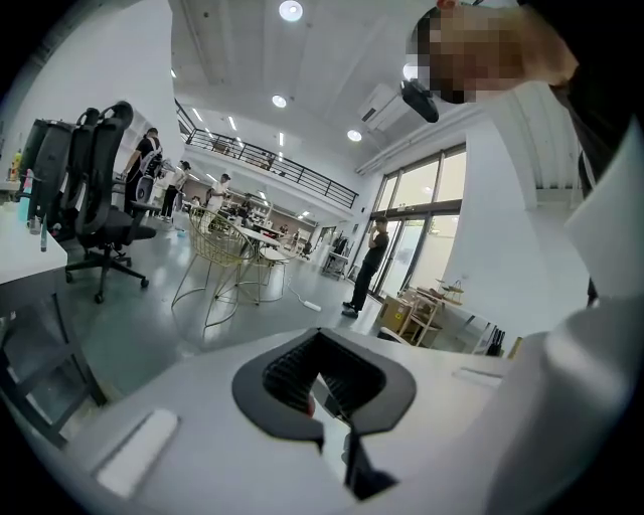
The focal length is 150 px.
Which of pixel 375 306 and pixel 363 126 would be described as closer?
pixel 375 306

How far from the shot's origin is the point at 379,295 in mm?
3746

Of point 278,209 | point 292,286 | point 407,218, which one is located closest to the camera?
point 292,286

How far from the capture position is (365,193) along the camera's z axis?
5.811m

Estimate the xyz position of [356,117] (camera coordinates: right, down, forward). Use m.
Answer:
(1.332, -4.586, 3.948)

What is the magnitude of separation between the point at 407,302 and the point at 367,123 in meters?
5.243

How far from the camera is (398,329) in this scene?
1.840m

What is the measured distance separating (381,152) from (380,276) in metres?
4.231

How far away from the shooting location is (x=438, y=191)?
2.927 m

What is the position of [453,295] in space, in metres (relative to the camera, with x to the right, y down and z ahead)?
(2.038, 0.619, 1.769)

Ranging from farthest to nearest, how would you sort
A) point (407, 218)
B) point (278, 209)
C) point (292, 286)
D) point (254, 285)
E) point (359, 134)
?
point (278, 209) → point (359, 134) → point (407, 218) → point (292, 286) → point (254, 285)

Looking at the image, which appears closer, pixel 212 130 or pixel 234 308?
pixel 234 308

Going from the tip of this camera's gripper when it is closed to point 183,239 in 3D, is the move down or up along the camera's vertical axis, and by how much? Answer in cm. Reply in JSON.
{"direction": "up", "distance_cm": 31.2}

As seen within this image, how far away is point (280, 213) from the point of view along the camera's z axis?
6.271 m

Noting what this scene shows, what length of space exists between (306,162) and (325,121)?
5.902ft

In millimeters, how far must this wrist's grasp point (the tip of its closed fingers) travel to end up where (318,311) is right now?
1895

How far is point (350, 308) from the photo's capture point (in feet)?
7.631

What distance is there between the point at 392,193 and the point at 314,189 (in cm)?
299.1

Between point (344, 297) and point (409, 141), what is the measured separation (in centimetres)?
477.1

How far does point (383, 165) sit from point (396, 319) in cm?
545.5

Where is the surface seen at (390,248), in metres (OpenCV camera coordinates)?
(2.046, -0.138, 3.932)

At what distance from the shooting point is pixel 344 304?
7.854 feet

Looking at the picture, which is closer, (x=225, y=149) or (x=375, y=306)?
(x=375, y=306)

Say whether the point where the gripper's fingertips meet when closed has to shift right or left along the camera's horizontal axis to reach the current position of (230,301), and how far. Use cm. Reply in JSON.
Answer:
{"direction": "left", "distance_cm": 80.9}

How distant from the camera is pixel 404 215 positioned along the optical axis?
3.818m

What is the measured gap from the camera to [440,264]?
98.10 inches

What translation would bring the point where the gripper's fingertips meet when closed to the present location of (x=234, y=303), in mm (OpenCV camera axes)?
(-768, 406, 1159)
